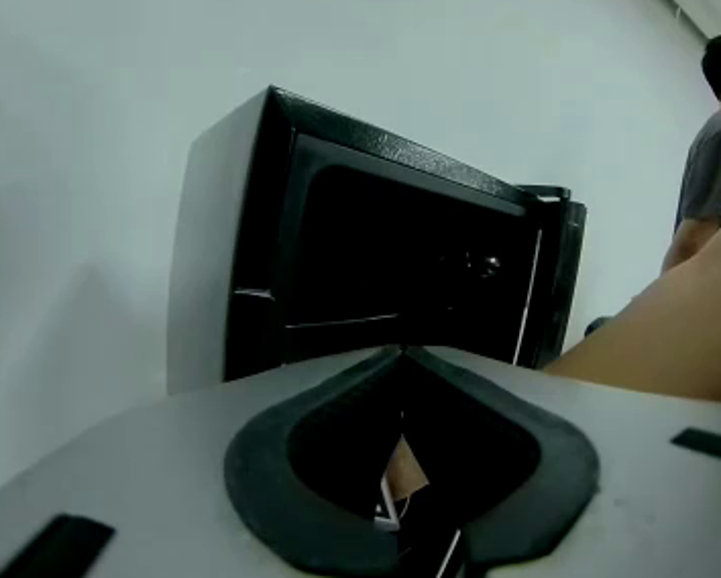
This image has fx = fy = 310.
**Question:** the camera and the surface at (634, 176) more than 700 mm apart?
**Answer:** Yes.

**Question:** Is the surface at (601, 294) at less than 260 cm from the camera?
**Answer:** Yes.

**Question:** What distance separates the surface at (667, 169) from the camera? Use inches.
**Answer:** 46.5 in.

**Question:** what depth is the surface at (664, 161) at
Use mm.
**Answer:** 1162 mm.

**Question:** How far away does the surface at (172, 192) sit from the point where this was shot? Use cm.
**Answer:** 69.2 cm.

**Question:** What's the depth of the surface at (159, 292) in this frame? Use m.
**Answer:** 0.762 m.

